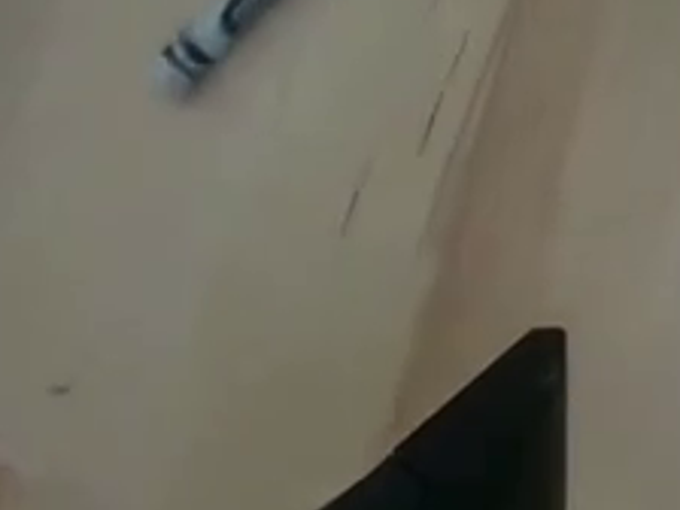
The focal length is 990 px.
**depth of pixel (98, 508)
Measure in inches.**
8.6

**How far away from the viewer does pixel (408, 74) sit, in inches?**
8.5

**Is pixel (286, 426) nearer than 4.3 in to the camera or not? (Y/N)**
N.

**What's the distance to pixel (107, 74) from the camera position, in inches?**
8.8

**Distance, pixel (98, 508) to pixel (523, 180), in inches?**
4.3

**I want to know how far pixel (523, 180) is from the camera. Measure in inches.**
8.3

